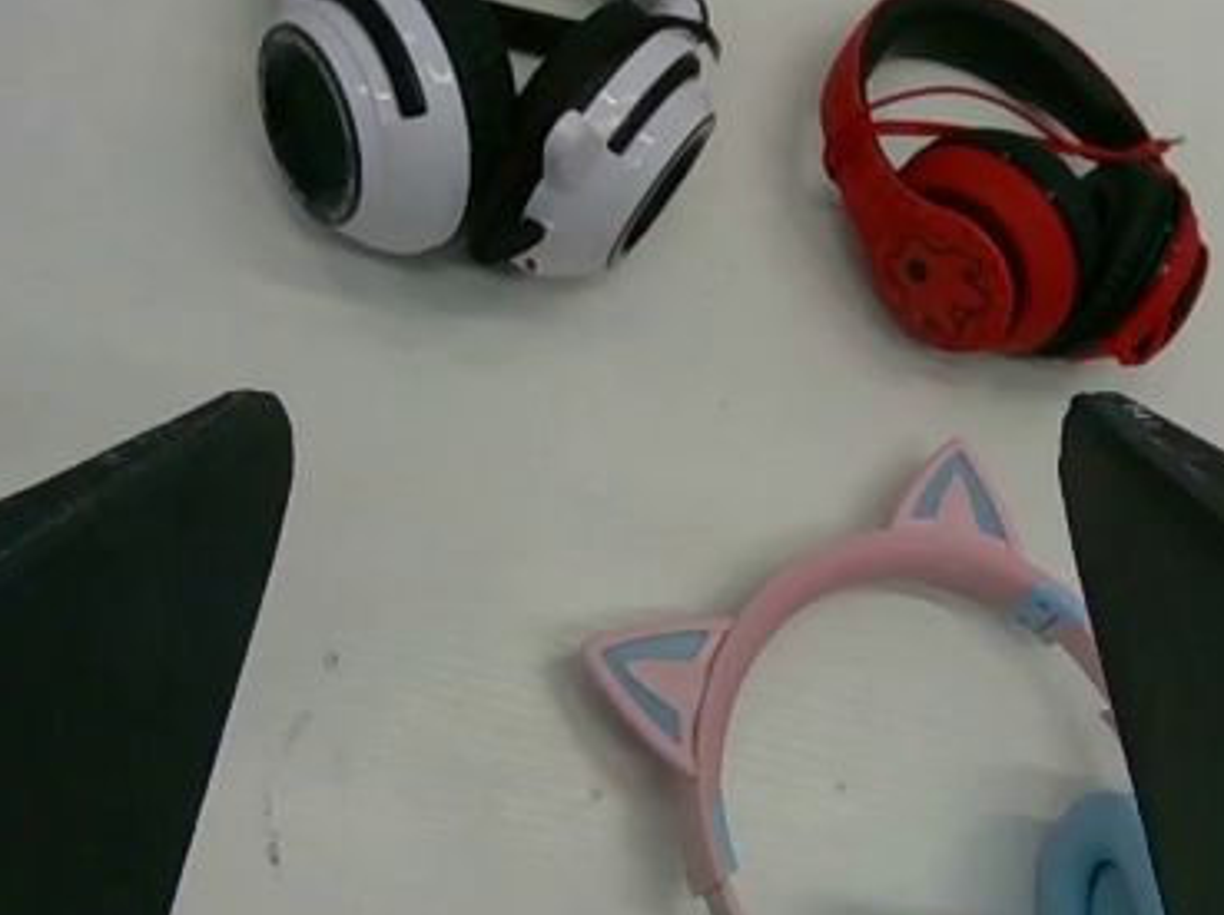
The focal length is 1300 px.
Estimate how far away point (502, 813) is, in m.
0.39
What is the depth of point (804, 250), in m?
0.53
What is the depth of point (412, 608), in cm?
40.8
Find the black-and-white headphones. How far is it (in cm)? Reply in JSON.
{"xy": [406, 144], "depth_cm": 38.5}
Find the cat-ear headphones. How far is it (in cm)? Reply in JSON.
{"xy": [651, 674], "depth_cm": 40.6}
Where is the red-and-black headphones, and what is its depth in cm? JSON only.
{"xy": [996, 250], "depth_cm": 47.0}
